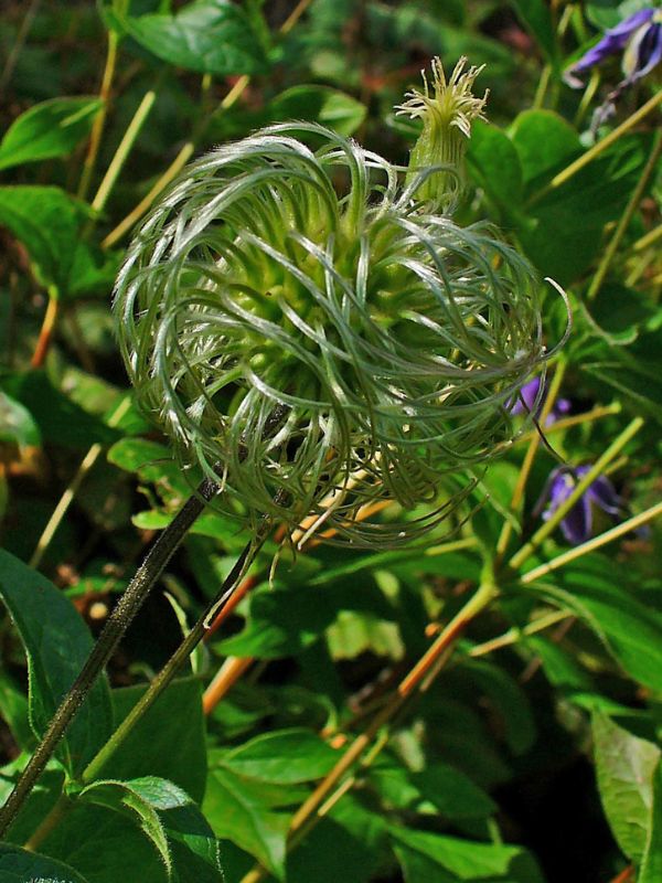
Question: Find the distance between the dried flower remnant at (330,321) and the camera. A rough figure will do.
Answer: Estimated at 194 mm.

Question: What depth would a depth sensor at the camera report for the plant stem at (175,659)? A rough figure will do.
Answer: The plant stem at (175,659) sits about 200 mm away.

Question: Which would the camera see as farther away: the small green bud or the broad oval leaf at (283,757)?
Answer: It would be the broad oval leaf.

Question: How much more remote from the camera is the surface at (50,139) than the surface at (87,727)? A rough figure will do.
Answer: by 112 mm

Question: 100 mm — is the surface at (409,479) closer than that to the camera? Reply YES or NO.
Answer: NO.

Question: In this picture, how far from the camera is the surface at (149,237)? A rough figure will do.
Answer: The depth is 203 mm.

